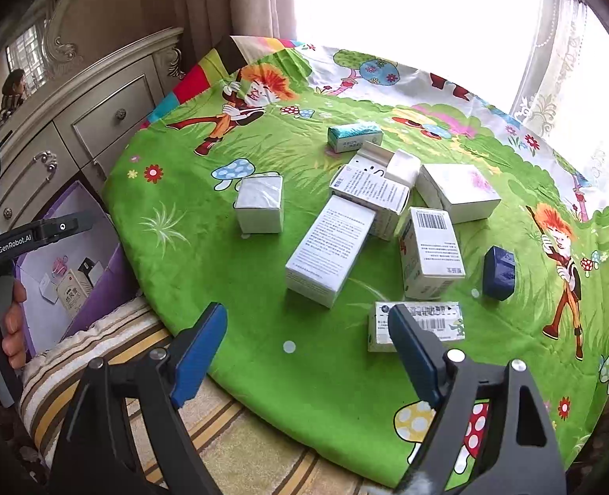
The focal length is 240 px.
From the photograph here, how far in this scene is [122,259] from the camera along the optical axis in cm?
22.1

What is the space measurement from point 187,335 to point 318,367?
0.113 meters

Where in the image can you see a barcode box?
(422, 325)

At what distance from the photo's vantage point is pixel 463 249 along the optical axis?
21.5 cm

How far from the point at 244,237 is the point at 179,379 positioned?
0.568 ft

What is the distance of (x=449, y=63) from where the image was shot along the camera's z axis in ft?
1.201

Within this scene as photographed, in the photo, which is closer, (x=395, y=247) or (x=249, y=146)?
(x=395, y=247)

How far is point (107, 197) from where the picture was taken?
0.836ft

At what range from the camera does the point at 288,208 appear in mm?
246

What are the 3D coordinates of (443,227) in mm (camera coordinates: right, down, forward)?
(117, -16, 180)

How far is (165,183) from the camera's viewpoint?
0.268 metres

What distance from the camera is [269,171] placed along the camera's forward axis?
0.915ft

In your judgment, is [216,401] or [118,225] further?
[118,225]

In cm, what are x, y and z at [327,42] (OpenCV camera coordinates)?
(6.1, -54.8, 47.5)

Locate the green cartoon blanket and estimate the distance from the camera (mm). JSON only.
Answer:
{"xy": [194, 246], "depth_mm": 223}

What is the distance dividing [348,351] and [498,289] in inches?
6.01

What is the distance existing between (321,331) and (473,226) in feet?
0.689

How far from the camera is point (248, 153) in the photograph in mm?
304
